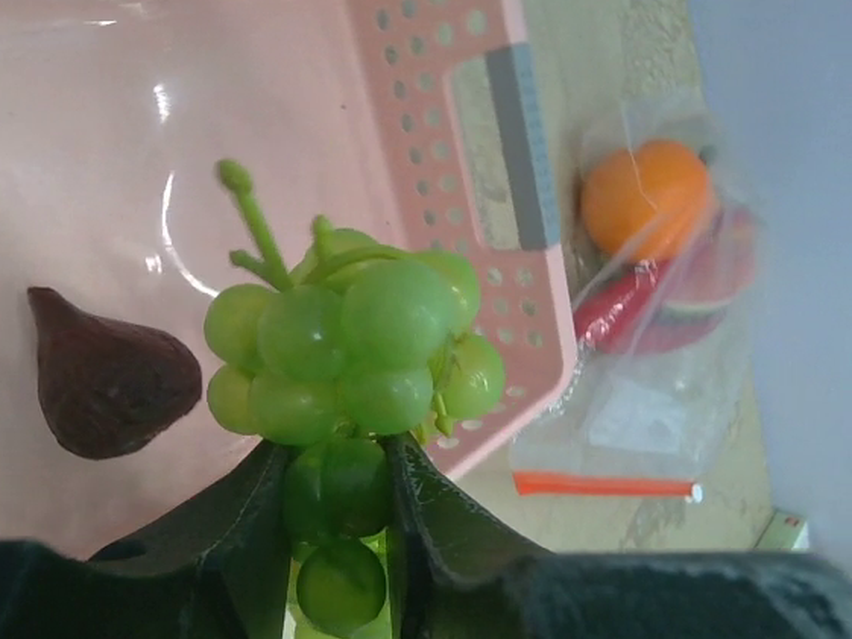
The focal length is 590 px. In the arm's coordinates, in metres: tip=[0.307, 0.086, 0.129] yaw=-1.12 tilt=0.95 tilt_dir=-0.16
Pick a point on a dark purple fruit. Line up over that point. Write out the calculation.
Dark purple fruit: at (108, 371)
Spot straight below the gripper: (208, 386)
Error right in the image ≈ -0.035 m
Error up in the image ≈ 0.009 m
Image right, in the arm's axes = (cos(yaw), sin(yaw)) = (cos(-1.12), sin(-1.12)) = (0.436, -0.900)
Image up, in the arm's axes = (-sin(yaw), cos(yaw)) = (0.900, 0.436)
Move = error right · image right + error up · image up = -0.035 · (0.436, -0.900) + 0.009 · (0.900, 0.436) = (-0.007, 0.035) m
New position = tip + move = (0.307, 0.086) + (-0.007, 0.035) = (0.300, 0.121) m
Distance to move = √((-0.007)² + 0.035²) = 0.036 m
Lined up before moving (within 0.02 m)? 0.036 ≥ 0.02, so no
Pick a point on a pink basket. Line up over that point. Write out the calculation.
Pink basket: at (63, 149)
Spot straight below the gripper: (208, 386)
Error right in the image ≈ -0.037 m
Error up in the image ≈ 0.081 m
Image right, in the arm's axes = (cos(yaw), sin(yaw)) = (cos(-1.12), sin(-1.12)) = (0.436, -0.900)
Image up, in the arm's axes = (-sin(yaw), cos(yaw)) = (0.900, 0.436)
Move = error right · image right + error up · image up = -0.037 · (0.436, -0.900) + 0.081 · (0.900, 0.436) = (0.057, 0.069) m
New position = tip + move = (0.307, 0.086) + (0.057, 0.069) = (0.364, 0.155) m
Distance to move = √(0.057² + 0.069²) = 0.089 m
Lined up before moving (within 0.02 m)? 0.089 ≥ 0.02, so no
